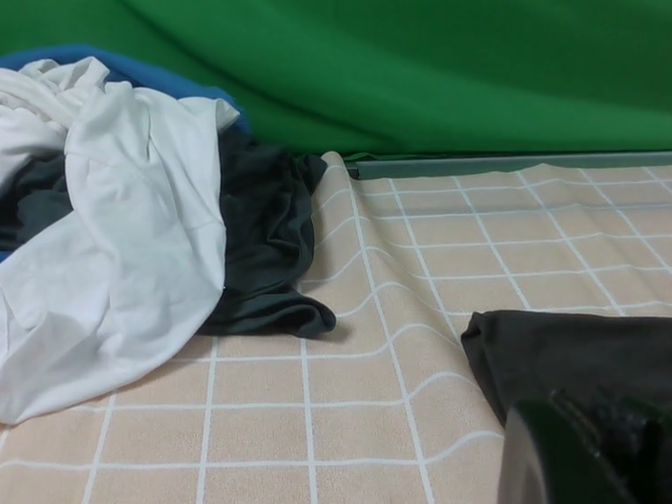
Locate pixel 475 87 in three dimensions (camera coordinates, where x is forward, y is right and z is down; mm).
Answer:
(663, 110, -131)

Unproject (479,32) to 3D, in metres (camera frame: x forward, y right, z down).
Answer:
(0.645, 0.110, -0.170)

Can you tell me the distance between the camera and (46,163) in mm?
503

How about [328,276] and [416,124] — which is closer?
[328,276]

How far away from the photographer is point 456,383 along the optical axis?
399mm

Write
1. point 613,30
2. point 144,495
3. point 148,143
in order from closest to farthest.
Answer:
point 144,495 < point 148,143 < point 613,30

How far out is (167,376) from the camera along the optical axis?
1.354 ft

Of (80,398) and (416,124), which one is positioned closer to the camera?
(80,398)

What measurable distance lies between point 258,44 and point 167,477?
382 mm

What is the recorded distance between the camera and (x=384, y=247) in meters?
0.52

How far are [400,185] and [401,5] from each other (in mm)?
138

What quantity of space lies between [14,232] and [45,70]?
131 mm

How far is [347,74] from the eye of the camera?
2.116ft

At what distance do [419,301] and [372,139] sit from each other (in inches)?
9.56

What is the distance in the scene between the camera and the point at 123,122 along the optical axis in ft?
1.63

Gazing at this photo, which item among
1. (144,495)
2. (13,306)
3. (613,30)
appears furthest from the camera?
(613,30)

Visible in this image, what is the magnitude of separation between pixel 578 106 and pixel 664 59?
0.07m

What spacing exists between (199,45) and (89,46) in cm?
8.7

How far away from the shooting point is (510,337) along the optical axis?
427 millimetres

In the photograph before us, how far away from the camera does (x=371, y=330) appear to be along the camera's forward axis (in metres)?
0.45

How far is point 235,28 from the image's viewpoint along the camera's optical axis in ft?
2.05

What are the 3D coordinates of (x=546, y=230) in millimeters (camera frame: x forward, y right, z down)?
(557, 138, -14)

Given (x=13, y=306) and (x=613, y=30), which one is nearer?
(x=13, y=306)
